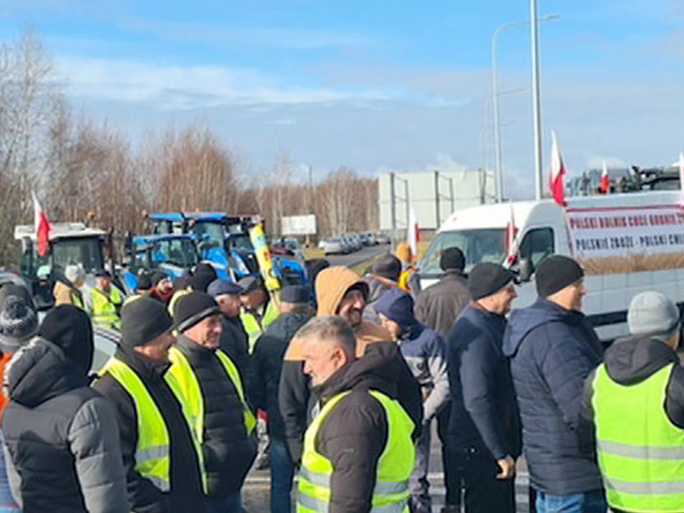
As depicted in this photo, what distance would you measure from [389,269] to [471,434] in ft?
11.4

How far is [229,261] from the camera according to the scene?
23867mm

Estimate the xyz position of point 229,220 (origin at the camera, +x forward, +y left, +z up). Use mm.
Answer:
(24687, 2650, 846)

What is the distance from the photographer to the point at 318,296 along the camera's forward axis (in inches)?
223

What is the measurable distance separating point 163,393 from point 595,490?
2.12 meters

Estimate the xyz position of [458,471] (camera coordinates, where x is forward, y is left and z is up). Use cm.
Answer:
(677, -76, -140)

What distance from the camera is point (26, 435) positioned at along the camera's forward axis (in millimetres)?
3879

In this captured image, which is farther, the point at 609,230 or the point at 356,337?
the point at 609,230

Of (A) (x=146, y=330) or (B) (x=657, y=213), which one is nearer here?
(A) (x=146, y=330)

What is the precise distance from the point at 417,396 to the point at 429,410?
6.19 feet

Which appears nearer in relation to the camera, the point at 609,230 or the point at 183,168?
the point at 609,230

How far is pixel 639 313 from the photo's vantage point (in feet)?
14.2

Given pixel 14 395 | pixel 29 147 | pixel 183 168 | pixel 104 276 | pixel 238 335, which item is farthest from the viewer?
pixel 183 168

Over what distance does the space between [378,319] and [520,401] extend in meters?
2.07

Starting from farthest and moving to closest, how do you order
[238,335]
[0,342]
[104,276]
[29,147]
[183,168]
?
1. [183,168]
2. [29,147]
3. [104,276]
4. [238,335]
5. [0,342]

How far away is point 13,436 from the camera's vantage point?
12.8 feet

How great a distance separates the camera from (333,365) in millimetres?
4204

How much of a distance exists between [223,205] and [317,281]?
201ft

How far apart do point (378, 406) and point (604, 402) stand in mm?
1001

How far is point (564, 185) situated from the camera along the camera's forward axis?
16005mm

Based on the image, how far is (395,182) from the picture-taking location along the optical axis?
3473 centimetres

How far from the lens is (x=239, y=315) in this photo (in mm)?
7611

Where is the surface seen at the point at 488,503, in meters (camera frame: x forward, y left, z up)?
(5.59, -0.79, -1.33)
